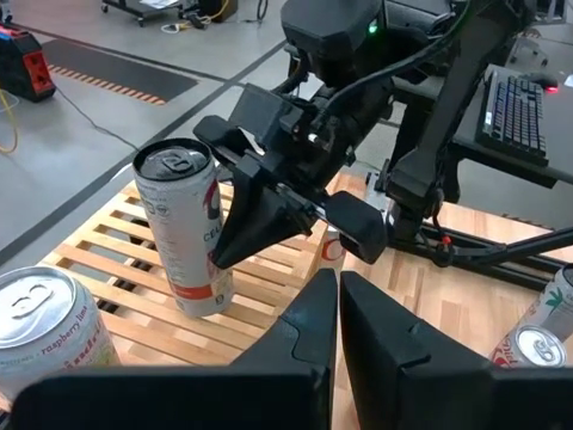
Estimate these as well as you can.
Looking at this photo, would you say the spot at (x=196, y=341) is nearer to the camera than the spot at (x=273, y=155)? Reply YES or NO.
NO
Looking at this photo, would you say the spot at (x=451, y=303) is nearer to the camera than the spot at (x=269, y=160)? Reply YES or NO.
NO
Looking at this photo, would you say the spot at (x=76, y=129) is nearer to the camera than the spot at (x=407, y=24)? Reply YES or NO.
NO
Report the depth value at the spot at (x=130, y=270). Answer in a sentence.
It's roughly 39.3 centimetres from the lens.
